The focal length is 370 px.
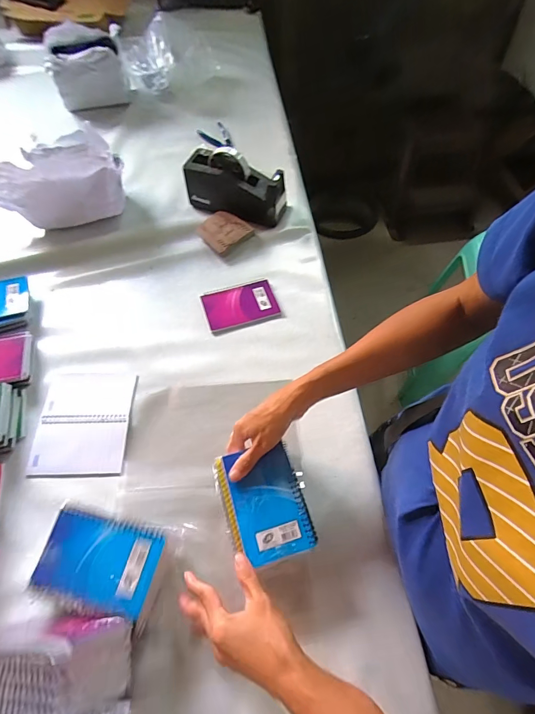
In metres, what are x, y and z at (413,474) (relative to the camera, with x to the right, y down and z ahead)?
(0.153, 0.123, 0.391)

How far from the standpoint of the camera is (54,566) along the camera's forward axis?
42.2 cm

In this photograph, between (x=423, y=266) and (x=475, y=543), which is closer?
(x=475, y=543)

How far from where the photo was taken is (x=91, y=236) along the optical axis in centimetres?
78.1

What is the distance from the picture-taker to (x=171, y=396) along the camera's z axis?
591 millimetres

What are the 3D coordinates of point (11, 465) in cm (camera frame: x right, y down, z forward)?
(-36.4, 15.4, 53.2)

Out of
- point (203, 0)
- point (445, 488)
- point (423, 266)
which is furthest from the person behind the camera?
point (423, 266)

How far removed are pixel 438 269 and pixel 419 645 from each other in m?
1.986

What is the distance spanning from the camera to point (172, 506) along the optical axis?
0.506 m

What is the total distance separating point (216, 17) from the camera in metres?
1.389

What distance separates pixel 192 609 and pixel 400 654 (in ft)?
0.786

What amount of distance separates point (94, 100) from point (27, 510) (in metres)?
1.071

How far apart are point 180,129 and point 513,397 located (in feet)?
3.487

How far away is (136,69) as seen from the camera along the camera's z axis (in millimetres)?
1074

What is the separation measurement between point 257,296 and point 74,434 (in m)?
0.378

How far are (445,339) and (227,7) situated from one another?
5.715 feet

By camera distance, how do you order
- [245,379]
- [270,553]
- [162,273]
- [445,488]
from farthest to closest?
[162,273], [245,379], [270,553], [445,488]

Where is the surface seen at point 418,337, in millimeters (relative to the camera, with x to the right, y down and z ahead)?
(168, -21, 418)

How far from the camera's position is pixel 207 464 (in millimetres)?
534

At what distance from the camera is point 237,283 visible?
27.80 inches

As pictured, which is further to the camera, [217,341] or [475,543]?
[217,341]

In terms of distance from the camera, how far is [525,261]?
10.44 inches

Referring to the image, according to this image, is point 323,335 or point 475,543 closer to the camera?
point 475,543
